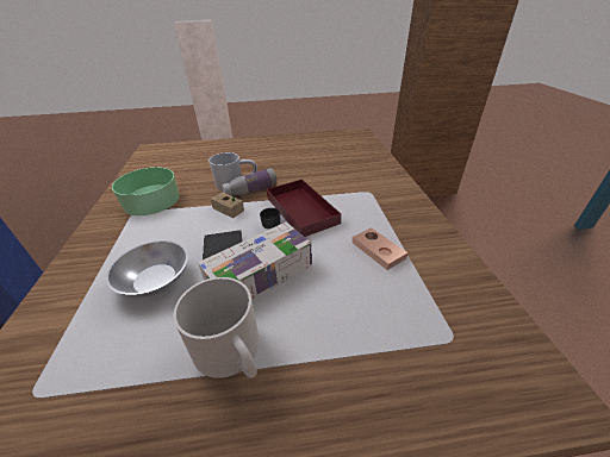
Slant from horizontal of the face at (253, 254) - 0 deg
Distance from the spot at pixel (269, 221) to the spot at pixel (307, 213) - 92 millimeters
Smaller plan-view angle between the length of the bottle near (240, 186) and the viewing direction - 62 deg
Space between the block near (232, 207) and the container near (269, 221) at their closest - 59 millimeters
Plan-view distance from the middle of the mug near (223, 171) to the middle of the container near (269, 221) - 209 millimeters
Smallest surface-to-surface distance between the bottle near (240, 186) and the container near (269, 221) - 102 millimeters
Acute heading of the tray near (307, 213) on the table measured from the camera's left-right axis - 62 deg
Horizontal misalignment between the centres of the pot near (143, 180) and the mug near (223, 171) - 182 millimeters
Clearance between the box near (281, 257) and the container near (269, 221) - 56 millimeters
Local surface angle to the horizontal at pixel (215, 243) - 0 deg
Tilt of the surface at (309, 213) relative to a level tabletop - 0 deg
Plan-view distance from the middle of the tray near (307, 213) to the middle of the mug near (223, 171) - 222 millimeters
